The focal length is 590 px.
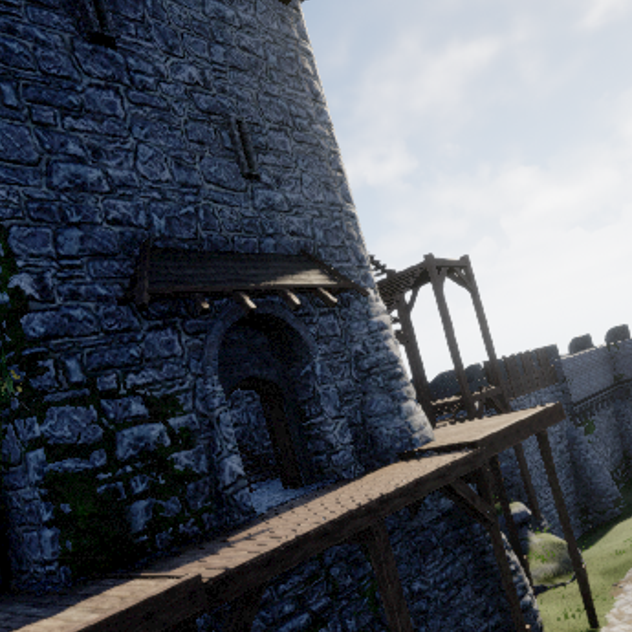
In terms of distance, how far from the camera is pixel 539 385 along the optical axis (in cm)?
3020

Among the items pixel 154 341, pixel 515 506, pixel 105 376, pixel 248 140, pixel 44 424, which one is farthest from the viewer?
pixel 515 506

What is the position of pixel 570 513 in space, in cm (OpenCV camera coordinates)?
(1330, 1037, 2886)

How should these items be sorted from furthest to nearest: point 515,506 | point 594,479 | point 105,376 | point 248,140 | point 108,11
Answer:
point 594,479 > point 515,506 > point 248,140 > point 108,11 > point 105,376

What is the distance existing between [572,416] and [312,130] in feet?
78.1

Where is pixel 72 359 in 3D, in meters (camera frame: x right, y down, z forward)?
(-4.09, 0.80, 10.23)

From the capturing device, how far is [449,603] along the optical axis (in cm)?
1359

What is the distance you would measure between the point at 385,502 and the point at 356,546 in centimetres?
311

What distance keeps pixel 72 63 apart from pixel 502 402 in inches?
794

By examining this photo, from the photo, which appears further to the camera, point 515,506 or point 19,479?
point 515,506

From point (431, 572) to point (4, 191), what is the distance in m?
12.0

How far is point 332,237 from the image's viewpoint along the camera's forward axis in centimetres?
1606

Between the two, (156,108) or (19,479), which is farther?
(156,108)

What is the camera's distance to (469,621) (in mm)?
13612

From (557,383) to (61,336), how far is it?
2856 cm

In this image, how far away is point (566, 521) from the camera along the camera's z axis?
1504 cm

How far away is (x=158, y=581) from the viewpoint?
7.63 meters

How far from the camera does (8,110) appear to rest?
10892 millimetres

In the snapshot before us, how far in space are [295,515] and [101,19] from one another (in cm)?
1061

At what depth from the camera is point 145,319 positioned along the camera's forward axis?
11.4 m

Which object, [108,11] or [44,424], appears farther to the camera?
[108,11]

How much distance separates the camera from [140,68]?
13227mm

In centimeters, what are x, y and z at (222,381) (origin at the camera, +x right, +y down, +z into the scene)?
(-204, 153, 1317)
